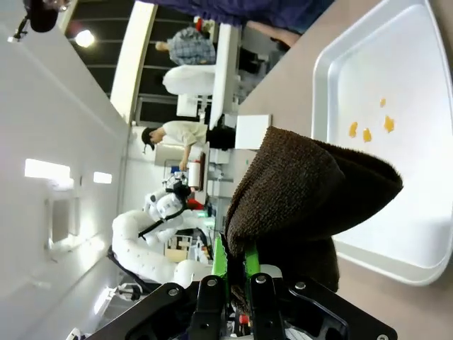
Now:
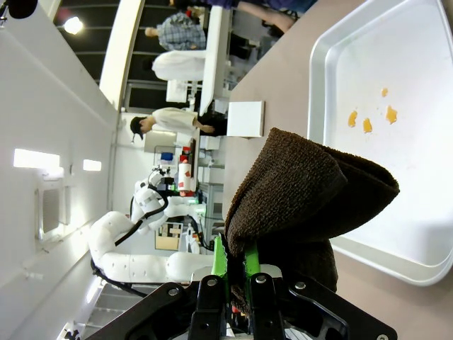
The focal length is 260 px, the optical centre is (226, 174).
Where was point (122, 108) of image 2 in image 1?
[133, 122]
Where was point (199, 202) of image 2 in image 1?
[209, 215]
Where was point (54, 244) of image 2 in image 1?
[63, 254]
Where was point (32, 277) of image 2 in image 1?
[40, 286]
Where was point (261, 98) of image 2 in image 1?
[268, 111]
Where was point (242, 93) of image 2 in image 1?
[250, 106]
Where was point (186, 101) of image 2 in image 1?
[196, 115]
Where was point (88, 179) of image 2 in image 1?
[98, 191]
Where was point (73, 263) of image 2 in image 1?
[82, 274]
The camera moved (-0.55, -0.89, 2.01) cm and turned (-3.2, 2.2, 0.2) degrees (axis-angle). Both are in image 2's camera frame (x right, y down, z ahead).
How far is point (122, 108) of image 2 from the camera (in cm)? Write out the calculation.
Same point in image 1: (133, 122)
Lens distortion: too large to triangulate
Depth ≈ 514.5 cm
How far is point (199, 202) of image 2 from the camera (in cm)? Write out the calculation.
Same point in image 1: (209, 215)
Lens distortion: small
Corrected for the turn = (209, 215) rotated by (3.2, -2.2, -0.2) degrees = (199, 200)
Shift in y = 200 − 202 = -2 px, too small to triangulate
Depth ≈ 272.1 cm
